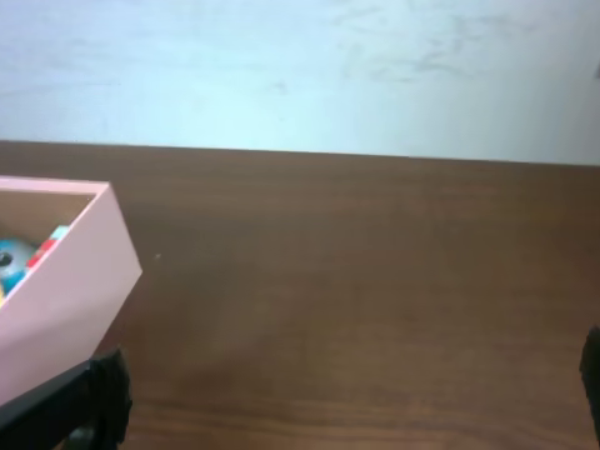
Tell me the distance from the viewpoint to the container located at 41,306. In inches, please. Around 10.9in.
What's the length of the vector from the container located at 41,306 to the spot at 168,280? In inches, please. Best guess: 5.2in.
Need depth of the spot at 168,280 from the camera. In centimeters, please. The depth is 40.2cm.
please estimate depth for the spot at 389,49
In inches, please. 19.9in from the camera.
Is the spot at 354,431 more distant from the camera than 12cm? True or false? True.
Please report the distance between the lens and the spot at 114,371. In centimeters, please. It's about 9.0cm away.
